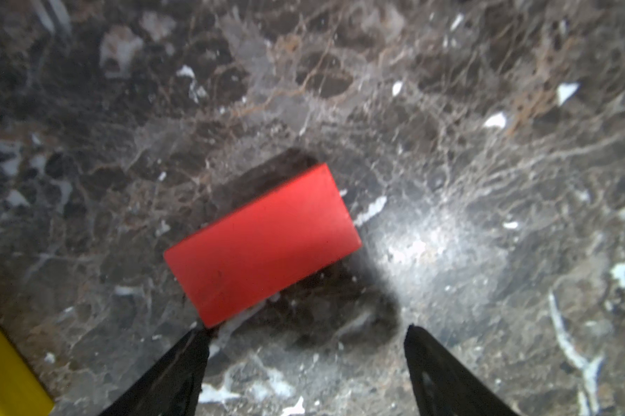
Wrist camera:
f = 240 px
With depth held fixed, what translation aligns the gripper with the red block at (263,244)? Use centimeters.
1.3 to the left, 4.2 up

